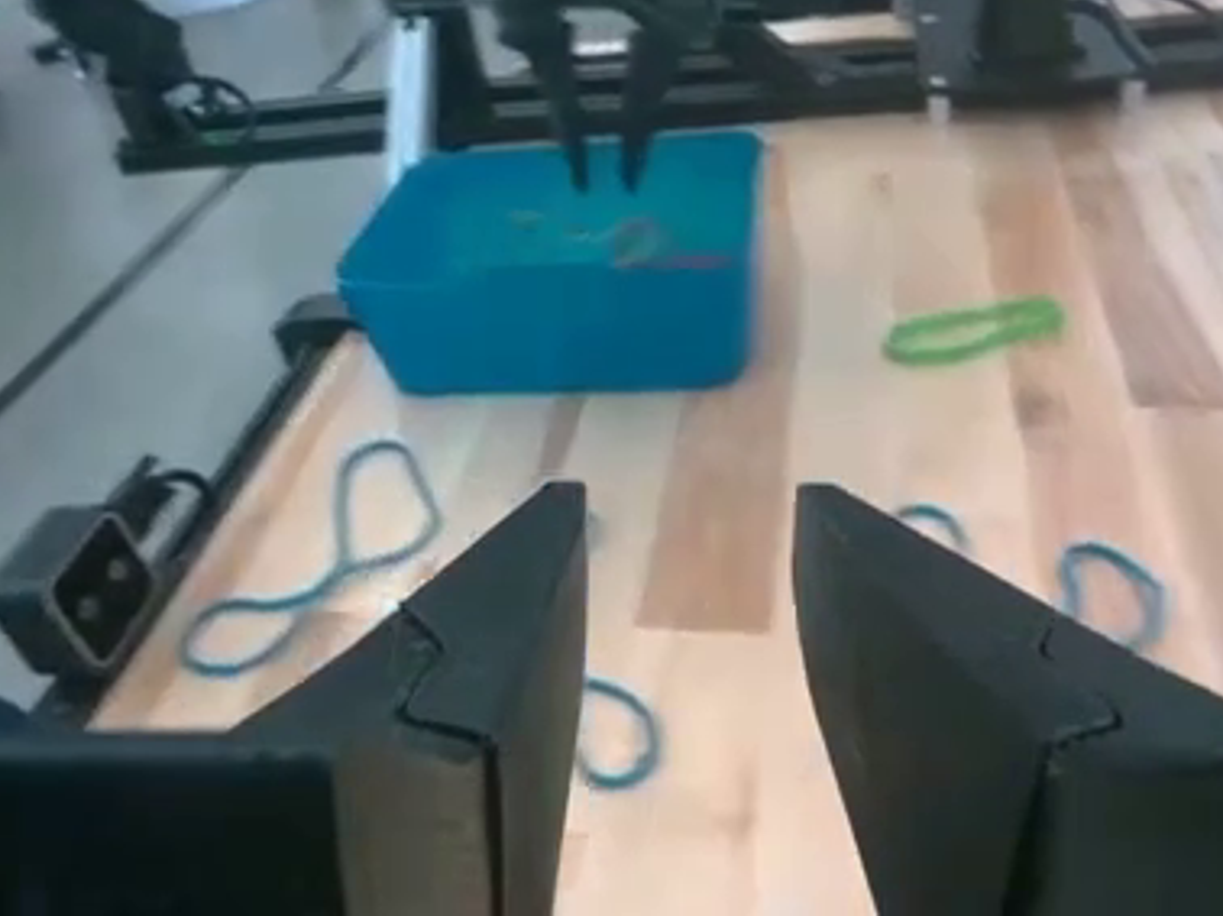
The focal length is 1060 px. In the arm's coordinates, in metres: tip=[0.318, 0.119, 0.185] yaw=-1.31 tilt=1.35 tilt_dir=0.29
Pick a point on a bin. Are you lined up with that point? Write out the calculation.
Bin: at (561, 315)
Spot straight below the gripper: below the image
Gap right in the image: about -0.047 m
Gap up in the image: about 0.296 m
Image right, in the arm's axes = (cos(yaw), sin(yaw)) = (cos(-1.31), sin(-1.31)) = (0.258, -0.966)
Image up, in the arm's axes = (-sin(yaw), cos(yaw)) = (0.966, 0.258)
Move = gap right * image right + gap up * image up = -0.047 * (0.258, -0.966) + 0.296 * (0.966, 0.258) = (0.274, 0.122) m
Goal = tip + move = (0.318, 0.119) + (0.274, 0.122) = (0.592, 0.241) m
Length of the move = sqrt(0.274^2 + 0.122^2) = 0.300 m
Lined up (within 0.02 m)? 0.300 >= 0.02, so no
